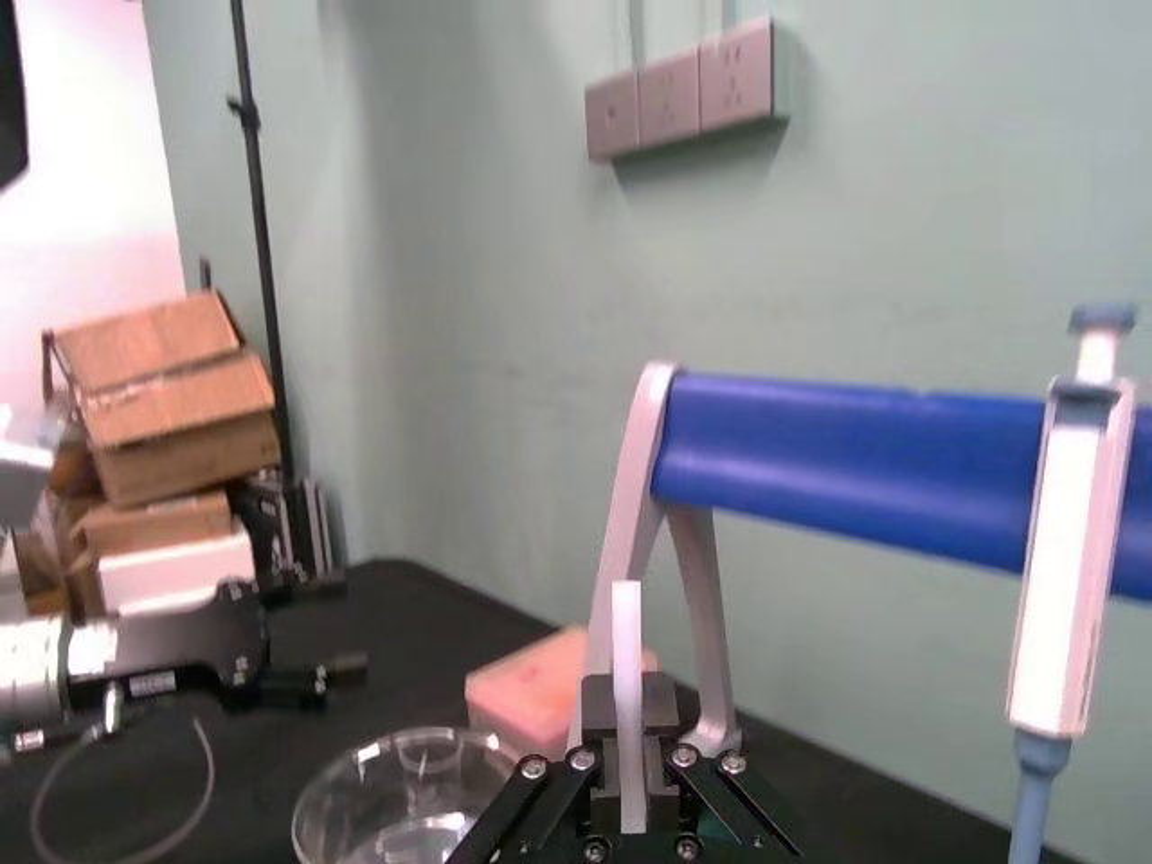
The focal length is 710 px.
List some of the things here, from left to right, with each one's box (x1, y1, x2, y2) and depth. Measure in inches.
- cardboard box: [45, 292, 279, 508]; 61.9 in
- cardboard box: [74, 491, 232, 558]; 59.0 in
- cardboard box: [97, 522, 256, 616]; 59.9 in
- black tripod stand: [227, 0, 333, 574]; 62.1 in
- pink box: [464, 628, 587, 760]; 18.4 in
- wall power socket: [585, 70, 641, 162]; 32.5 in
- wall power socket: [639, 47, 700, 148]; 30.0 in
- wall power socket: [700, 18, 779, 131]; 27.6 in

